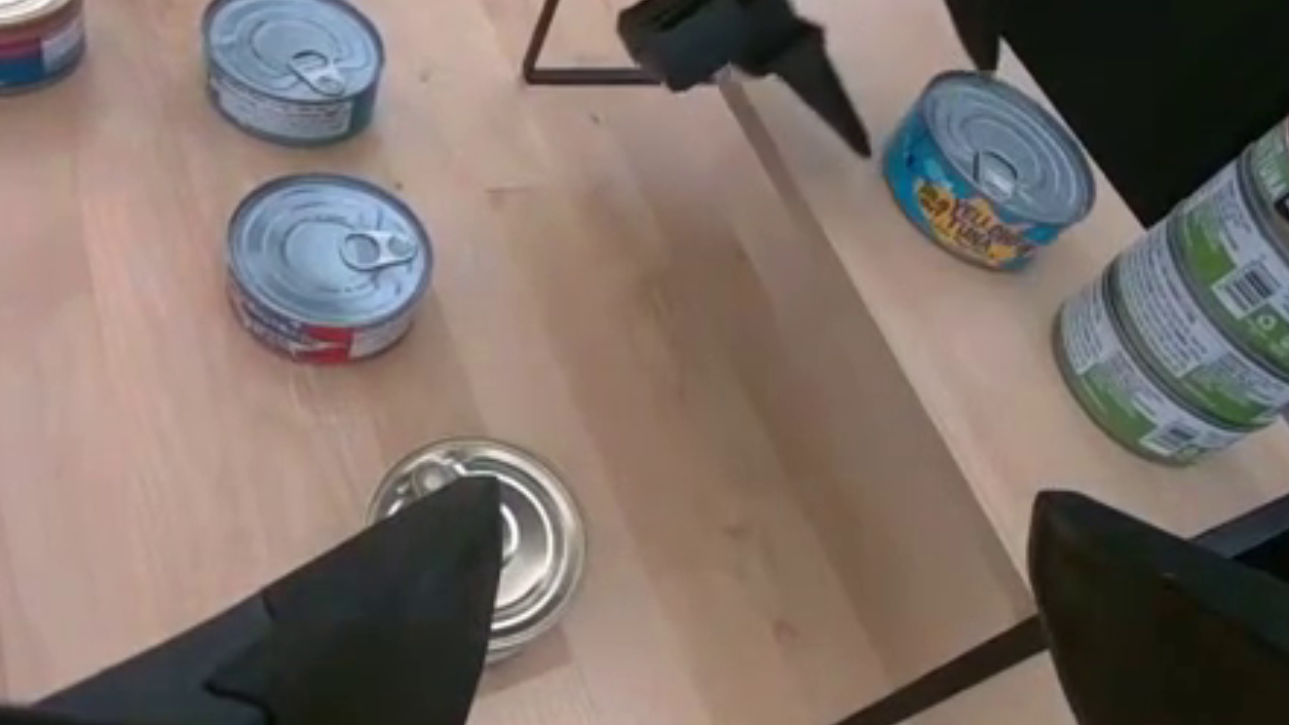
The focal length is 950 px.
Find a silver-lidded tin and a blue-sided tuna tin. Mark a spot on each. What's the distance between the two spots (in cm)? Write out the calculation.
Silver-lidded tin: at (545, 530), depth ≈ 37.1 cm
Blue-sided tuna tin: at (290, 42), depth ≈ 47.2 cm
Gap across the image ≈ 26.8 cm
Depth gap = 47.2 − 37.1 = 10.1 cm
Distance = √(gap across the image² + depth gap²) = √(26.8² + 10.1²) = 28.6 cm
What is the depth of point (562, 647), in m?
0.39
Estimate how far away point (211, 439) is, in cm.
38.1
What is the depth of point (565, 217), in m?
0.52
